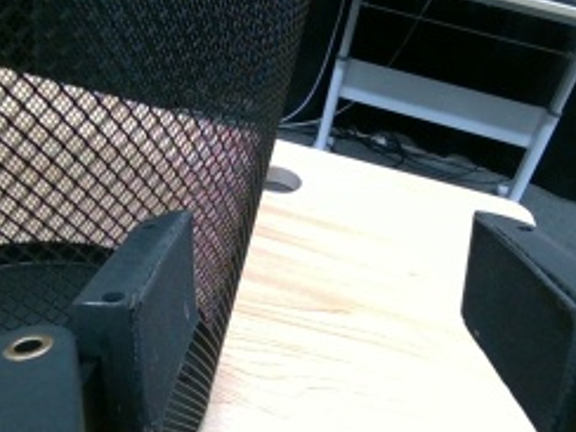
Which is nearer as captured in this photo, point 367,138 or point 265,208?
point 265,208

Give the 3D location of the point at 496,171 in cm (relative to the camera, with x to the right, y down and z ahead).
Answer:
(85.2, -18.4, 208.9)

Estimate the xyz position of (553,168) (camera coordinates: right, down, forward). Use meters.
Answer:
(1.040, -0.186, 2.003)

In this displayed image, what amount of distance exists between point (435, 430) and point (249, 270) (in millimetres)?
156

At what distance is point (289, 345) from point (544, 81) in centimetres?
177.8

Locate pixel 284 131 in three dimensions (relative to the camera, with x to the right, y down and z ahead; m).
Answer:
(-0.014, -0.344, 2.074)

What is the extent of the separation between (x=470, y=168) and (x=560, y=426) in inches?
84.60

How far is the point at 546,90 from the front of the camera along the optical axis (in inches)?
69.57

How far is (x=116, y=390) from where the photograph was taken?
0.070 metres

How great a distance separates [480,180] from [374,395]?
1877mm

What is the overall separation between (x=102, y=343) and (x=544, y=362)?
6.4 cm

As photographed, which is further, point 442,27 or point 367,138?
point 367,138

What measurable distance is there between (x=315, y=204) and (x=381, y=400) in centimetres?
20.2

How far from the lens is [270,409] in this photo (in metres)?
0.269

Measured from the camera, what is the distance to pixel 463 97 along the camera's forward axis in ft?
5.776

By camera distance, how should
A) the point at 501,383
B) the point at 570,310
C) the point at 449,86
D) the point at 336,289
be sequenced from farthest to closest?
the point at 449,86 > the point at 336,289 > the point at 501,383 > the point at 570,310

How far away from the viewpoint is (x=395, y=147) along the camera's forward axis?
2.123 metres

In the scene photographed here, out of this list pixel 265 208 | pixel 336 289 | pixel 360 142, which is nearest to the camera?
pixel 336 289

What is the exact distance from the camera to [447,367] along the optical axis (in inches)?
12.44

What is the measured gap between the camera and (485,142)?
80.90 inches

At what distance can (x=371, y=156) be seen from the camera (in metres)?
2.020

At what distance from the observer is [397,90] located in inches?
71.07
